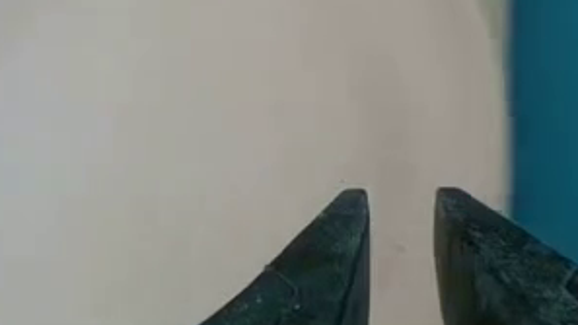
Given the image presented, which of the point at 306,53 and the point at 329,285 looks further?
the point at 306,53

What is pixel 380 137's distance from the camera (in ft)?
0.513

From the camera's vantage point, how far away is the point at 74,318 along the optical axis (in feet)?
0.589

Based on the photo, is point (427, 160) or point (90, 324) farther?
point (90, 324)

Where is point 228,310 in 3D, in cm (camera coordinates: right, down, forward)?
(-0.6, 1.5, 6.8)

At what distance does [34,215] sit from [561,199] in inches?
5.99

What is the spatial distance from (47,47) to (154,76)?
37 millimetres

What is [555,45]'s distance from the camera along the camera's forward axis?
185 mm

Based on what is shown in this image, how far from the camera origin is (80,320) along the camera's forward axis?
179 mm

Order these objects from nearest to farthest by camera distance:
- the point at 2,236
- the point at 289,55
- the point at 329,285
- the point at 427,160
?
the point at 329,285, the point at 427,160, the point at 289,55, the point at 2,236

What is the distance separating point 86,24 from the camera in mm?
192

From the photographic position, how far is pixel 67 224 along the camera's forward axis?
18.6 centimetres

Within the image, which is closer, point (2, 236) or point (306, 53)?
point (306, 53)

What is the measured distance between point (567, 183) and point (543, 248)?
4.34 inches

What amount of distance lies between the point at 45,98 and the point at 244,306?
14.6cm

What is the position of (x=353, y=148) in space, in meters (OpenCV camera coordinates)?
(0.017, -0.004, 0.159)

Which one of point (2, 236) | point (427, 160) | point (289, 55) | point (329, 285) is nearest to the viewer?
point (329, 285)

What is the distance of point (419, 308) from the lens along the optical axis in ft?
0.477

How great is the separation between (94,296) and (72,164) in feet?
0.125

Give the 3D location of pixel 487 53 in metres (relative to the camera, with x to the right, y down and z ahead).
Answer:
(0.046, -0.025, 0.142)

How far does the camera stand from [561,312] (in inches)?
2.47

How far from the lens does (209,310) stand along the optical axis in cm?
16.7
